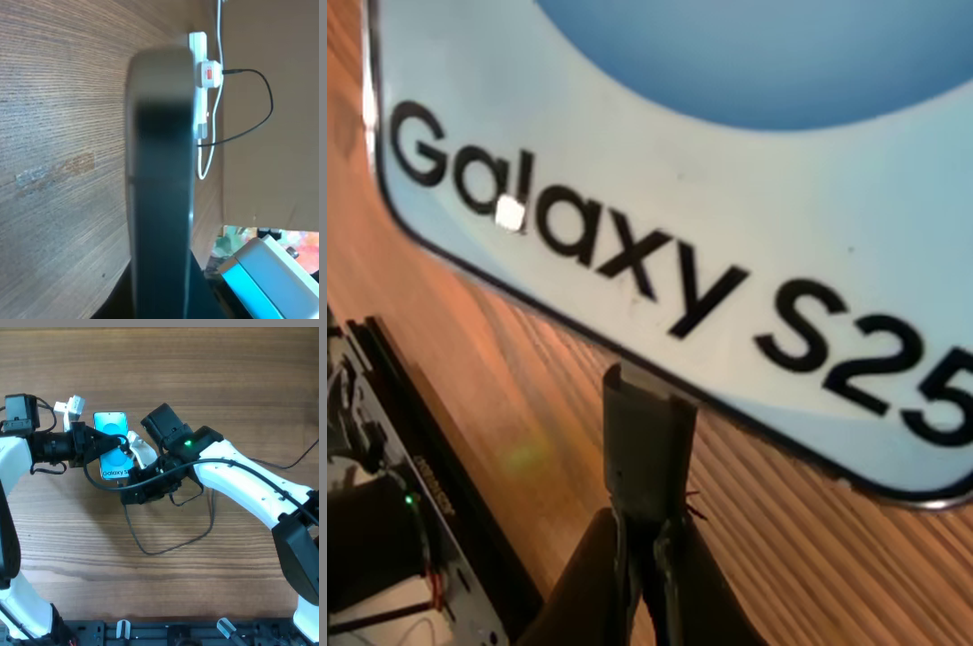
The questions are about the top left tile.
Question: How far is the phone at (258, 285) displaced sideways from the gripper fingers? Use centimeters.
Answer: Right by 3.7 cm.

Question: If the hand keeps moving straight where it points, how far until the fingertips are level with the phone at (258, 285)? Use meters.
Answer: About 0.007 m.

